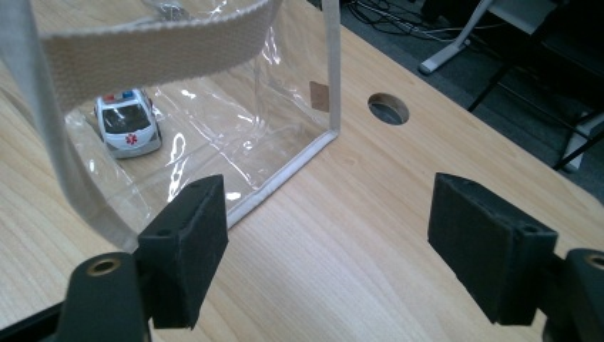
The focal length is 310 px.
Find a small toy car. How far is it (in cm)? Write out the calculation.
Pixel: (131, 134)
Endpoints: (100, 132), (154, 116)
Size in pixels = √((154 - 100)² + (132 - 116)²) = 56 px
Real size ≈ 4.0 cm
Depth = focal length × real size / size in pixels = 310 × 4.0 / 56 = 22.1 cm
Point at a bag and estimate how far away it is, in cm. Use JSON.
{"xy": [222, 66], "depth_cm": 11.5}
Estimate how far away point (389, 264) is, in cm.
24.4
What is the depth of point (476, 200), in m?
0.079
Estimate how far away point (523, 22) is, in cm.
141.2
